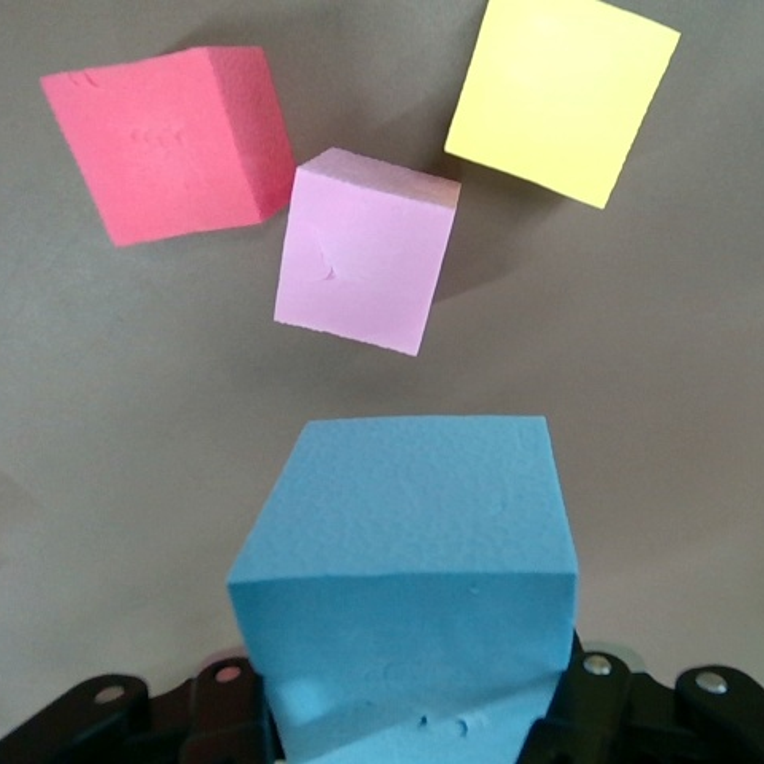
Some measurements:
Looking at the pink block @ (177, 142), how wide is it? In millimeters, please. Looks like 80 mm.
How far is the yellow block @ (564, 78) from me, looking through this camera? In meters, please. It's about 0.206 m away.
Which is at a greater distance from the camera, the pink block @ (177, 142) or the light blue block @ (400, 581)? The pink block, by depth.
